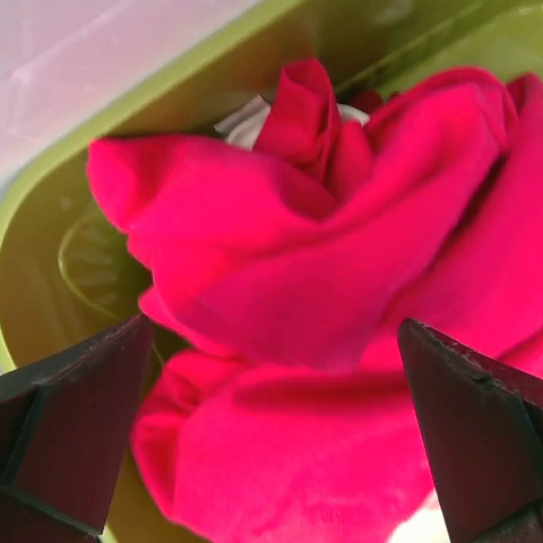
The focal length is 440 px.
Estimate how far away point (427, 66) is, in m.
0.284
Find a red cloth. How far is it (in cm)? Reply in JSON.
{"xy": [454, 214], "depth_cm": 16.8}
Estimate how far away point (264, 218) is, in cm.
17.5
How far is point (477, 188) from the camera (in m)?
0.174
